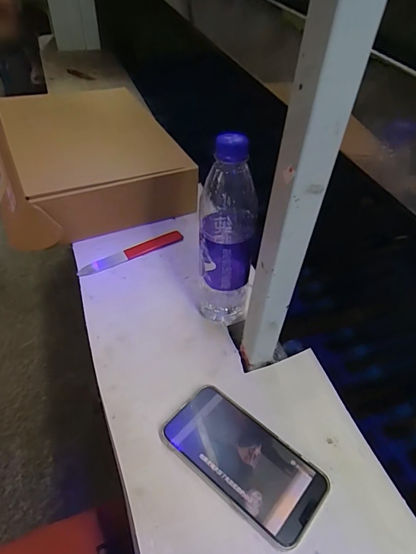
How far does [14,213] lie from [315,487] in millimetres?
509

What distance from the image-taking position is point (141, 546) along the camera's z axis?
317mm

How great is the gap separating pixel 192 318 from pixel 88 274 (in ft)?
0.566

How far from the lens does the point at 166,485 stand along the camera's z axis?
0.352m

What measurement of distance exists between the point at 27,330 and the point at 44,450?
44.9cm

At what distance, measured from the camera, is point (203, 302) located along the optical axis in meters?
0.520

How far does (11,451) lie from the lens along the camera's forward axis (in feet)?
3.468

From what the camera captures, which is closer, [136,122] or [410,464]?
[410,464]

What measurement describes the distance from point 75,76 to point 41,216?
2.645 feet

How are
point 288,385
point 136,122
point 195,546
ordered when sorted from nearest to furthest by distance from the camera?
point 195,546
point 288,385
point 136,122

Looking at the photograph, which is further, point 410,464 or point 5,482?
point 5,482

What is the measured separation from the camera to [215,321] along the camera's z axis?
49.2 cm

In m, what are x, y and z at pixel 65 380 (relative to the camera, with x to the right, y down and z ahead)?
(-0.456, 0.332, 1.198)

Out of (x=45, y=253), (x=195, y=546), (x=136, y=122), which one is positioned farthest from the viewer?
(x=45, y=253)

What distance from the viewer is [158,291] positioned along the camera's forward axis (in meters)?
0.528

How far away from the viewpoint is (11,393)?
1184 mm

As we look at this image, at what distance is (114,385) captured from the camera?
16.70 inches

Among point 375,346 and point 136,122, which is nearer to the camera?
point 375,346

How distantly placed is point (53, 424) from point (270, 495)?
96.5 centimetres

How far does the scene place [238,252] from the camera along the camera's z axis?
41.7cm

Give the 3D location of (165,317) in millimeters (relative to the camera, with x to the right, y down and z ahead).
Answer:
(-55, 54, 498)

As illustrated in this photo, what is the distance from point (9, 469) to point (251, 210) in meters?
1.036

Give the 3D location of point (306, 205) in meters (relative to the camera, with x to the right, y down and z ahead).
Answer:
(0.076, -0.054, 0.294)
